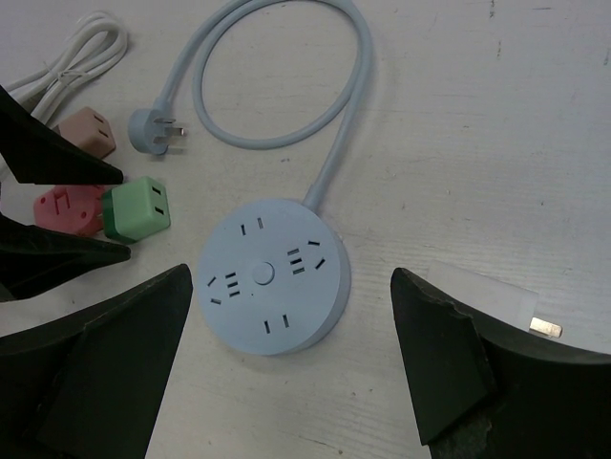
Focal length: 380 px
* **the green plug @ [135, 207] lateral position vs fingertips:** 12.6 cm left.
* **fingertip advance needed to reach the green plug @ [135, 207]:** 11.4 cm.
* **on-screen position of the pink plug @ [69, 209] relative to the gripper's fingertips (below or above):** Above.
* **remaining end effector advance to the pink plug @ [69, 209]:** 13.7 cm.
